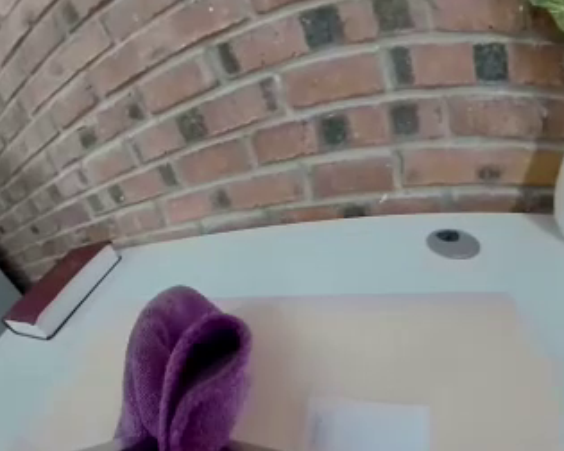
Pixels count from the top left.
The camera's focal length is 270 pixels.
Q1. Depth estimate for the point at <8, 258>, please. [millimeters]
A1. approx. 627 mm

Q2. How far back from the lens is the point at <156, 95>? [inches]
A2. approx. 14.2 in

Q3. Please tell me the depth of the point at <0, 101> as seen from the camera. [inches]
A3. approx. 14.1 in

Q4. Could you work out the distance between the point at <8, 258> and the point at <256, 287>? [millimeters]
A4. approx. 962 mm

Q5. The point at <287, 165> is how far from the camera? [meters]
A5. approx. 0.397 m

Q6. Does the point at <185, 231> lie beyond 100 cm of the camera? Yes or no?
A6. no

